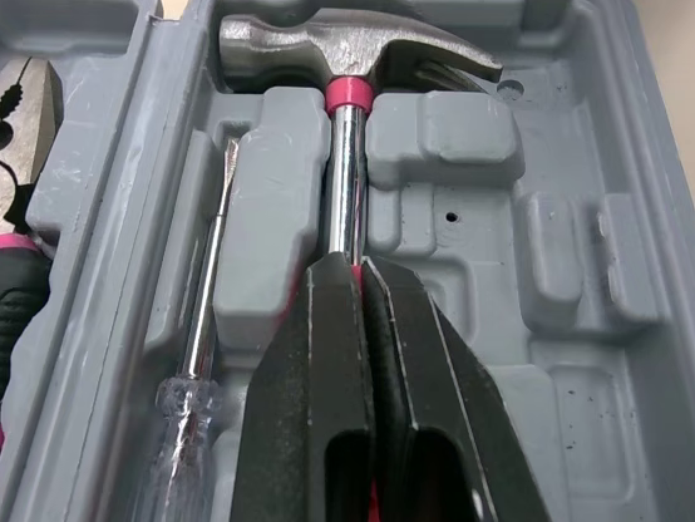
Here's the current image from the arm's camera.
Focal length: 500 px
(1) Can you tell me whether the surface at [213, 344] or the surface at [202, 15] is closer to the camera? Answer in a sentence.
Solution: The surface at [213, 344] is nearer the lens.
(2) Can you tell me whether the surface at [409, 387] or the surface at [449, 305] is closer to the camera? Answer in a sentence.
Solution: The surface at [409, 387] is nearer the lens.
(3) Find the depth of the surface at [614, 431]. Give it in cm. Tell me briefly.
Solution: Maybe 9.5 cm.
